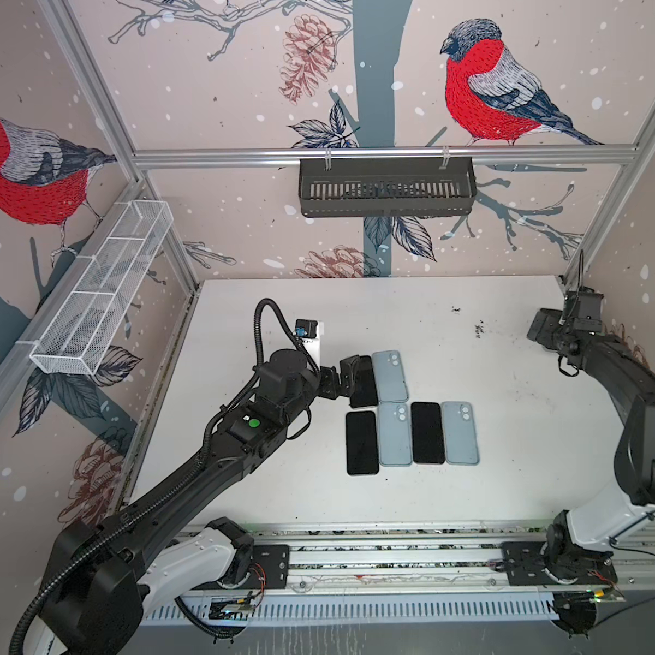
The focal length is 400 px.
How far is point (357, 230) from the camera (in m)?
1.173
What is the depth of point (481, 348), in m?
1.092
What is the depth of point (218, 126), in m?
0.929
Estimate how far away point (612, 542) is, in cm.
59.1
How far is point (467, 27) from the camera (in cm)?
80.3
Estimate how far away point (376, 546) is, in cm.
77.7
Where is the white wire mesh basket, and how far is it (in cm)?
(74, 342), 71.2 cm
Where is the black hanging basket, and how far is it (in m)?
(350, 187), 1.102 m
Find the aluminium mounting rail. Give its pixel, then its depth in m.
(384, 560), 0.764 m
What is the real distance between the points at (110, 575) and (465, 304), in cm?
102.9
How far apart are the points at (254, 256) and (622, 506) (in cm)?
107.3
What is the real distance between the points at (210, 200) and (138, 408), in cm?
57.4
